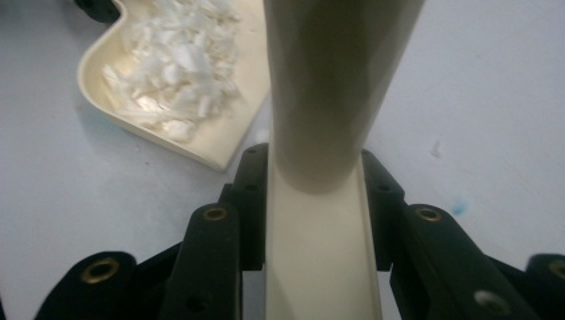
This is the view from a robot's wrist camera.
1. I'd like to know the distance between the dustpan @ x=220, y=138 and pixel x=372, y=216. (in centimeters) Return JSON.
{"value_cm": 12.5}
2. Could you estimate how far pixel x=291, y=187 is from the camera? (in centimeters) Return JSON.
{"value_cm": 8.6}
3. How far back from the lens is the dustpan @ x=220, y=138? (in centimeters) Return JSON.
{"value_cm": 18.4}
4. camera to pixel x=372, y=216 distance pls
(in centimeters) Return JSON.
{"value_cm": 8.1}
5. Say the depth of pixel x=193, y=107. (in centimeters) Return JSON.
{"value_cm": 19.1}
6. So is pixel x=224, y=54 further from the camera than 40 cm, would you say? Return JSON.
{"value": false}
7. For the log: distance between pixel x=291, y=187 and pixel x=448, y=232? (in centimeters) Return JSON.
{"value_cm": 4.1}
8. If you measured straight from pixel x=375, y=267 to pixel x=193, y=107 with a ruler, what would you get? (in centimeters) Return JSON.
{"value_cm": 15.7}
